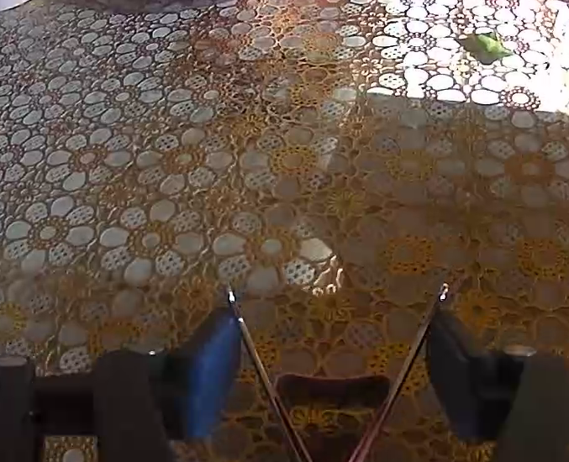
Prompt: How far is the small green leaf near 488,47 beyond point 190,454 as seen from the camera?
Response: The small green leaf near 488,47 is farther by 10.8 cm.

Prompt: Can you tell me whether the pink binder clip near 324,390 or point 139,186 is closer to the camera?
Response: The pink binder clip near 324,390.

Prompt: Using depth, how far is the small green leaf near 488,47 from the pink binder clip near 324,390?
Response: Roughly 19.2 cm in a straight line.

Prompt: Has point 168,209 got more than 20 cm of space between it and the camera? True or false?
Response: True

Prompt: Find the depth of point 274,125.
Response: 27.5 cm or so.

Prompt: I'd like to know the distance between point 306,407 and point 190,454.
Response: Close to 3.8 cm.

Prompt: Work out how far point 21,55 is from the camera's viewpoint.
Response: Depth: 35.5 cm.

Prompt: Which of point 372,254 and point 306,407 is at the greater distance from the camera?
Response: Farther: point 372,254

